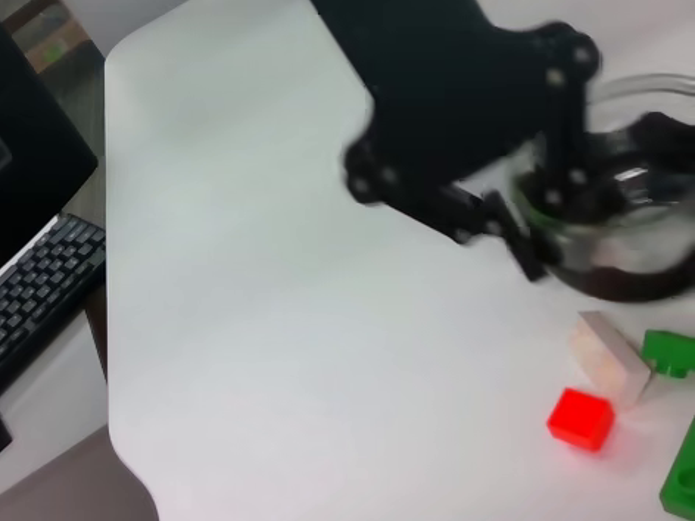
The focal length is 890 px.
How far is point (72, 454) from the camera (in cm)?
72.3
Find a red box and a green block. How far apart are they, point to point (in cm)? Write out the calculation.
Red box: pixel (582, 418), depth: about 29.7 cm
Green block: pixel (670, 352), depth: about 30.1 cm
Difference across the image: about 3.7 cm
Depth difference = 30.1 - 29.7 = 0.4 cm
Straight-line distance = sqrt(difference across the image^2 + depth difference^2) = sqrt(3.7^2 + 0.4^2) = 3.7 cm
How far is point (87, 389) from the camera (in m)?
0.756
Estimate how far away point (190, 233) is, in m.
0.495
